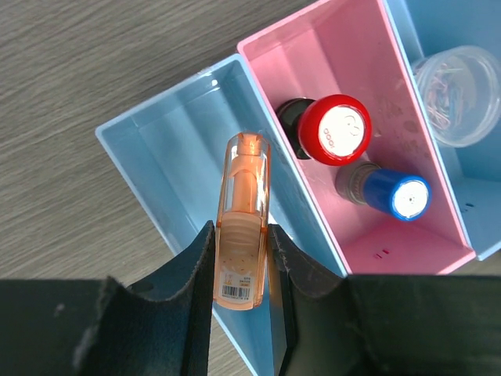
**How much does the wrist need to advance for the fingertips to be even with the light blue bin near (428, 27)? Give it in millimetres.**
145

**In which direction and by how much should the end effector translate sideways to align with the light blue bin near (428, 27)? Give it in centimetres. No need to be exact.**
right: 13

